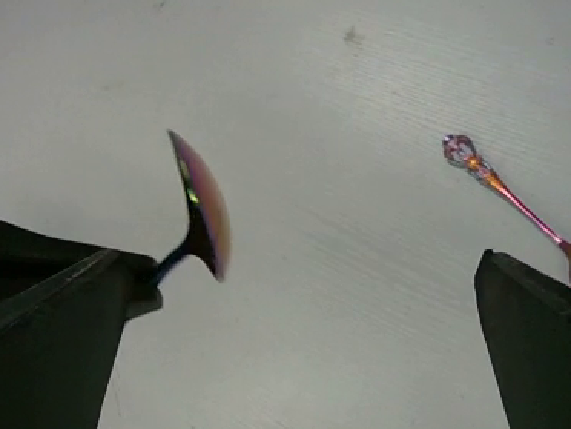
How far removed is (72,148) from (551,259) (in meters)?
0.417

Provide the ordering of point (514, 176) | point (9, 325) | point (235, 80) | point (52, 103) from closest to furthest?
point (9, 325)
point (514, 176)
point (235, 80)
point (52, 103)

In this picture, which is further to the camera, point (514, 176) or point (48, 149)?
point (48, 149)

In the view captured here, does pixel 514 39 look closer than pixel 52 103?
Yes

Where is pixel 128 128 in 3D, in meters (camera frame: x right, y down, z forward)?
(-0.139, -0.076, 0.535)

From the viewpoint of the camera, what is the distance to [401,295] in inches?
16.11

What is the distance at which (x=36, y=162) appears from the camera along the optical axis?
57.8 centimetres

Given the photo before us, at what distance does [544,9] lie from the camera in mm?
392

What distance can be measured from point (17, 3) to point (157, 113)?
0.240 meters

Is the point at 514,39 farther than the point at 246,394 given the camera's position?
No

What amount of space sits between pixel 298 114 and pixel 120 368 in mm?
251

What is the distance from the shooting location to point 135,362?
1.628ft

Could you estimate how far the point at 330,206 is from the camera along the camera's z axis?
1.445 feet

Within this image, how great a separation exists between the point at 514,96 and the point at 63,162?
39.7 centimetres

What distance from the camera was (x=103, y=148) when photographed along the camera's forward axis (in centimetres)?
54.3

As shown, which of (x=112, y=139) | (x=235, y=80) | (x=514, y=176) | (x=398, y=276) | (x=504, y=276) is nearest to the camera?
(x=504, y=276)

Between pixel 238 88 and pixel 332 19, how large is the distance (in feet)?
0.306

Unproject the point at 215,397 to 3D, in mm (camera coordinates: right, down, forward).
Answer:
(-52, 136, 461)

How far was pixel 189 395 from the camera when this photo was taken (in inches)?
18.52

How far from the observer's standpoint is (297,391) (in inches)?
17.03

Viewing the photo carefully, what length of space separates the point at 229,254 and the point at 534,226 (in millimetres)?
222

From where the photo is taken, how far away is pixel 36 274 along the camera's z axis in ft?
0.633

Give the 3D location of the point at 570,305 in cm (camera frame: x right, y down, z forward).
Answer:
(4.8, 1.5, 10.2)
